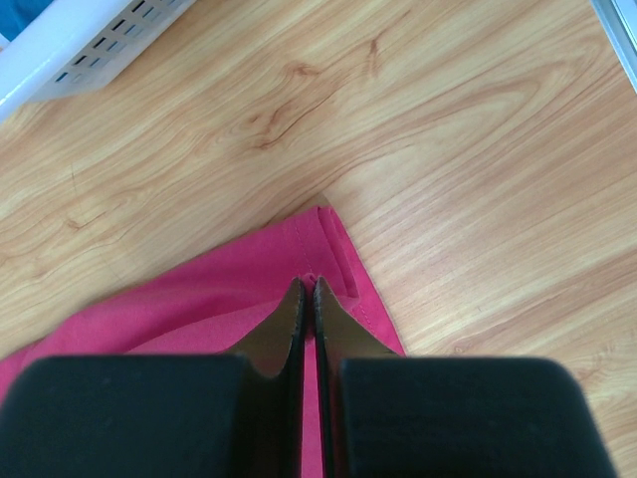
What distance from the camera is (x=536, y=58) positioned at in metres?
0.198

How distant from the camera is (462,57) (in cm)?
20.0

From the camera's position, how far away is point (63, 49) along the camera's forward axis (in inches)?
4.31

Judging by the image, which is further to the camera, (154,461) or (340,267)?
(340,267)

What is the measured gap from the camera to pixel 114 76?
20.0 cm

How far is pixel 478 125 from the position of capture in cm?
20.5

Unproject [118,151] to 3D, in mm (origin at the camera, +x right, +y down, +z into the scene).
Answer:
(-111, -49, 218)

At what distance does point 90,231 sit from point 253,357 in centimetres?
19.3

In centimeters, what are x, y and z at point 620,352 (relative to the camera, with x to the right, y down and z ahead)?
(17.8, 6.7, 22.1)

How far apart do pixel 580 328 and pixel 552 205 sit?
0.074 m

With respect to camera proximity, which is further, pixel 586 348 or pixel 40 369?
pixel 586 348

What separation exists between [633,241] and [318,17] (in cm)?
21.0

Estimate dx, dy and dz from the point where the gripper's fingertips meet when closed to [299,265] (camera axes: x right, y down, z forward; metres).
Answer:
(-0.007, -0.005, 0.065)

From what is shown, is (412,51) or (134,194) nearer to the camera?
(412,51)

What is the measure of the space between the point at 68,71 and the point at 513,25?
20.9 cm

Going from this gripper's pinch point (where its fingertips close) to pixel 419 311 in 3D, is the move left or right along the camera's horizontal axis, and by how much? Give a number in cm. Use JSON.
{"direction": "right", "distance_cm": 6.2}

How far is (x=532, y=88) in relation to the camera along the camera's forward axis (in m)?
0.200

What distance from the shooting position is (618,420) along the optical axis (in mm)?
228

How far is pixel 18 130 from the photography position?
219mm

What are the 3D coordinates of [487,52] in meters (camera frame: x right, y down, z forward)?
(0.090, -0.096, 0.198)

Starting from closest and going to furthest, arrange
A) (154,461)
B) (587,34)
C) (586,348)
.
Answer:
(154,461), (587,34), (586,348)

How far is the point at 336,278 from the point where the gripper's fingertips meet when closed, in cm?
6.6

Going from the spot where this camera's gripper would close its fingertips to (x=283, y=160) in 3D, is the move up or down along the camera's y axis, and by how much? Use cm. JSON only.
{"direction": "up", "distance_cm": 6.3}

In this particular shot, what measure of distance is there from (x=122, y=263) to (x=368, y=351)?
0.637 ft

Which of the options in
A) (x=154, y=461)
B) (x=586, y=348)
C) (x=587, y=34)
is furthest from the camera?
(x=586, y=348)

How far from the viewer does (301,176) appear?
21.5 cm

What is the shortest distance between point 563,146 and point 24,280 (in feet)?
1.057
